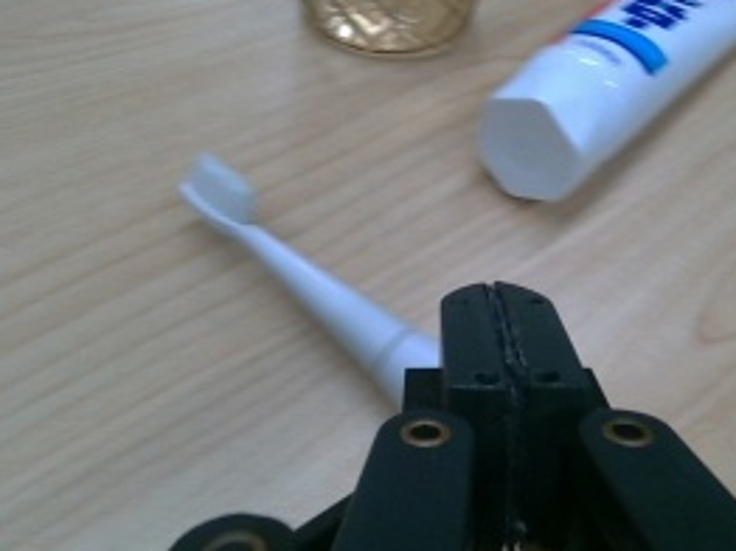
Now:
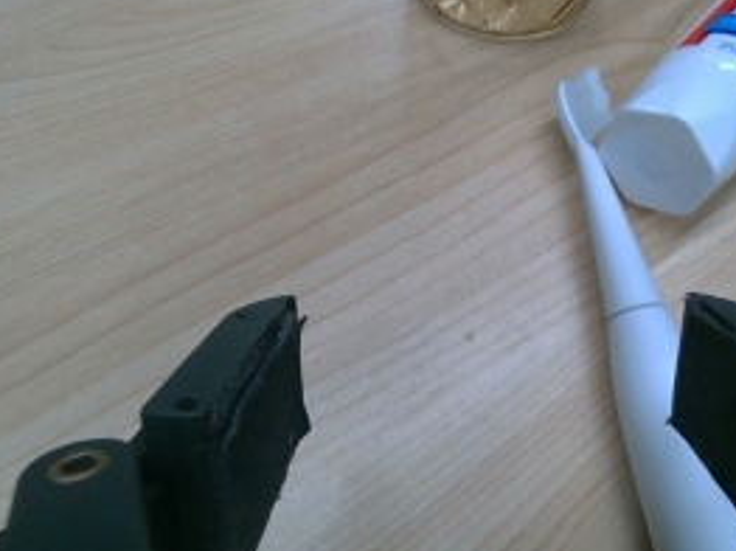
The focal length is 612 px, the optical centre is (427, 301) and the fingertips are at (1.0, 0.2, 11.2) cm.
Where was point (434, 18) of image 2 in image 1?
[323, 41]
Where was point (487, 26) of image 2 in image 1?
[373, 45]
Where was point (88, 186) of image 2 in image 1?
out of view
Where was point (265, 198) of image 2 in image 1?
[145, 202]
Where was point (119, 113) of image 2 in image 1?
out of view
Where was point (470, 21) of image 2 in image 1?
[356, 40]
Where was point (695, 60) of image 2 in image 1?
[556, 55]
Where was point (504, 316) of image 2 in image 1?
[387, 304]
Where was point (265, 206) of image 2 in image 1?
[144, 210]
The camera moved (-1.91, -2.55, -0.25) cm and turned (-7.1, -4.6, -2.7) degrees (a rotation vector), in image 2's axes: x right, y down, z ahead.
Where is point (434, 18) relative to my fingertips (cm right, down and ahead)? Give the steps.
In image 1: (323, 41)
Lens distortion: small
Without the rotation = (323, 41) rotated by (7.1, 4.6, 2.7) degrees = (383, -55)
Parallax in y = -55 - 18 = -73 px
Pixels from centre = -55 - 301 = -356 px
Depth = (focal length × move down - pixels from centre × move ahead) / parallax = (612 × (-2.55) - (-356) × (-0.25)) / (-73) = (-1560.6 - 89) / (-73) = -1649.6 / (-73) = 22.6 cm
Right of the camera = (x - centre x) × depth / focal length = (434 - 427) × 22.6 / 612 = 0.3 cm
Down from the camera = (y - centre y) × depth / focal length = (18 - 301) × 22.6 / 612 = -10.5 cm
Offset = (right, down, depth) - fingertips = (0.3, -10.5, 22.6) - (1.0, 0.2, 11.2) = (-0.7, -10.7, 11.4) cm
If I closed now, would that point be between the fingertips? no
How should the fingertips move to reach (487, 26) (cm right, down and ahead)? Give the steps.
In image 1: (373, 45)
Lens distortion: small
Without the rotation = (373, 45) rotated by (7.1, 4.6, 2.7) degrees = (435, -50)
Parallax in y = -50 - 26 = -76 px
Pixels from centre = -50 - 301 = -351 px
Depth = (focal length × move down - pixels from centre × move ahead) / parallax = (612 × (-2.55) - (-351) × (-0.25)) / (-76) = (-1560.6 - 87.75) / (-76) = -1648.35 / (-76) = 21.7 cm
Right of the camera = (x - centre x) × depth / focal length = (487 - 427) × 21.7 / 612 = 2.1 cm
Down from the camera = (y - centre y) × depth / focal length = (26 - 301) × 21.7 / 612 = -9.8 cm
Offset = (right, down, depth) - fingertips = (2.1, -9.8, 21.7) - (1.0, 0.2, 11.2) = (1.1, -10.0, 10.5) cm
If I closed now, would that point be between the fingertips? no
